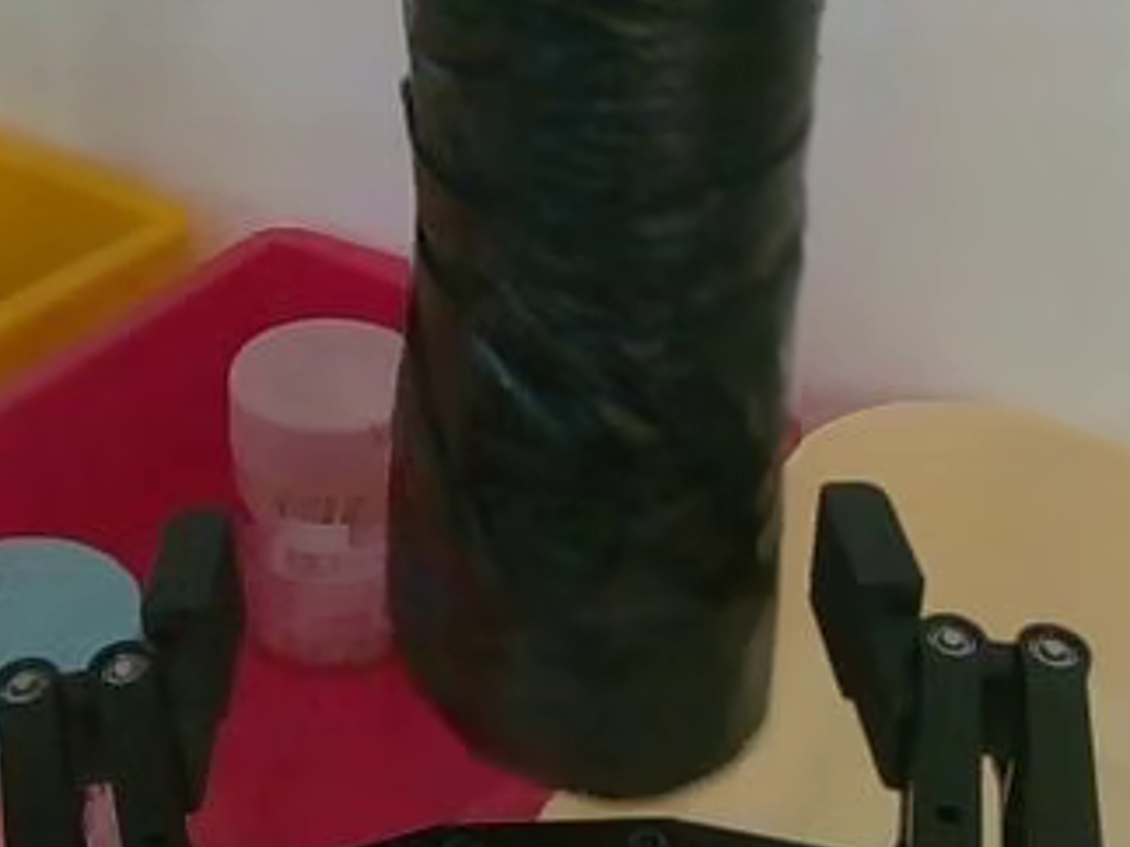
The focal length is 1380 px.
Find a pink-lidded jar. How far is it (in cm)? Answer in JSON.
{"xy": [313, 383], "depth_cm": 34.1}
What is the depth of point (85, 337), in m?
0.373
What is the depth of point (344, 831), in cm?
32.1
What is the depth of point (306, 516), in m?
0.337
